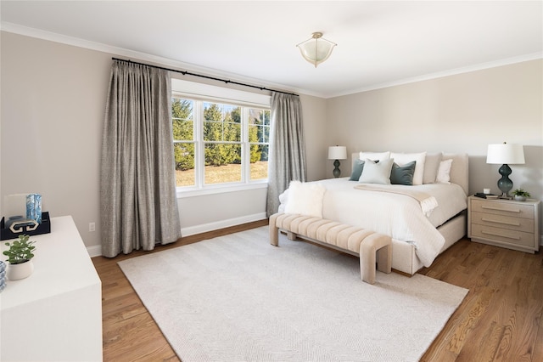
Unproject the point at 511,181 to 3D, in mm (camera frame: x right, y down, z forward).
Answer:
(3022, 5, 3488)

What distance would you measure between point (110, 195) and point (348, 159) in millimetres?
4194

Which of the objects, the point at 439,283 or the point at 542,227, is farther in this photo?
the point at 542,227

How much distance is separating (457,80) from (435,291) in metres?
3.24

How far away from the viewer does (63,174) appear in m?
3.00

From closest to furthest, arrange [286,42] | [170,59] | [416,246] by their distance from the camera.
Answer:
[416,246]
[286,42]
[170,59]

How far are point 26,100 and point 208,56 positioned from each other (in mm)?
1958

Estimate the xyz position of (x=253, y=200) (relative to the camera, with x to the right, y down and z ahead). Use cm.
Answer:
(-32, 33, 480)

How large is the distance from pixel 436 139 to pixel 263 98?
2864mm

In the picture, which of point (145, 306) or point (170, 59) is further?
point (170, 59)

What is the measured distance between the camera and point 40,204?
1.85m

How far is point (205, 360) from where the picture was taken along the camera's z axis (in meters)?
1.61

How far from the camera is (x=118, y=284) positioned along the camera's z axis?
2570 millimetres

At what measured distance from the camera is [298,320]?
197 centimetres

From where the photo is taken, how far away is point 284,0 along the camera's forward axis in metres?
2.21

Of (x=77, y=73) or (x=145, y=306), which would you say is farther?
(x=77, y=73)

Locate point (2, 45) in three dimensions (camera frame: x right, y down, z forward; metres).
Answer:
(-2.55, -1.28, 2.62)

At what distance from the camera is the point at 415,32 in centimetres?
281

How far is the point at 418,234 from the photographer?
103 inches

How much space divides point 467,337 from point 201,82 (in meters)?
3.97

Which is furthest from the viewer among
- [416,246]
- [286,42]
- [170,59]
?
[170,59]

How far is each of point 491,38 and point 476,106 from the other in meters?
1.22

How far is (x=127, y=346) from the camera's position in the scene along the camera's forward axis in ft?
5.74
